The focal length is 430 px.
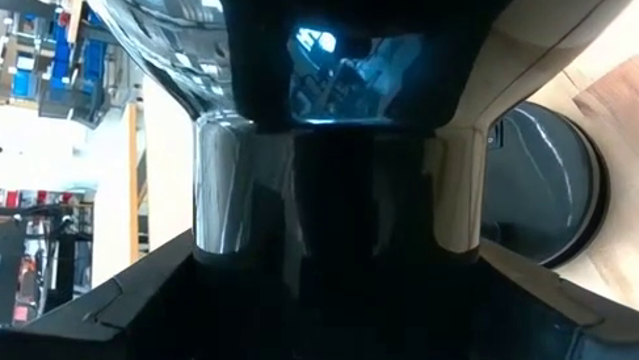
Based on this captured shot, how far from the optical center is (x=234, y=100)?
0.07 m

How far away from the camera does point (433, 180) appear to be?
0.242 ft

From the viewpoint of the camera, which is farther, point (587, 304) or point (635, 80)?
point (635, 80)

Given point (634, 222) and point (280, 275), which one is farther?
point (634, 222)

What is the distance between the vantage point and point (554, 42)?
6.7cm

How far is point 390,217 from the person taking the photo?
0.239 ft

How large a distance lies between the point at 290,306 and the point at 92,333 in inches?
1.26

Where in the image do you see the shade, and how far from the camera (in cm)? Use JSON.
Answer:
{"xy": [335, 255], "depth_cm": 7.3}

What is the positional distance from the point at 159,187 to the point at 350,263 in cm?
116.9

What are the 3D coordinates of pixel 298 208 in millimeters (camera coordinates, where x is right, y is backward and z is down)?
(-4, -72, 5)

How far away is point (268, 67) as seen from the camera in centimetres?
6.5

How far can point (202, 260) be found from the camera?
0.260 feet

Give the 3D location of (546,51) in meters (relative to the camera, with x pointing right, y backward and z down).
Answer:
(0.035, -0.068, -0.020)

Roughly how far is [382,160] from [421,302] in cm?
2.6

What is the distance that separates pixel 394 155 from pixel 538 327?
0.04 meters

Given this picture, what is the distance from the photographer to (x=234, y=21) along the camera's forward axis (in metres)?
0.06

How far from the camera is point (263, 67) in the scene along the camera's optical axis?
2.56 inches
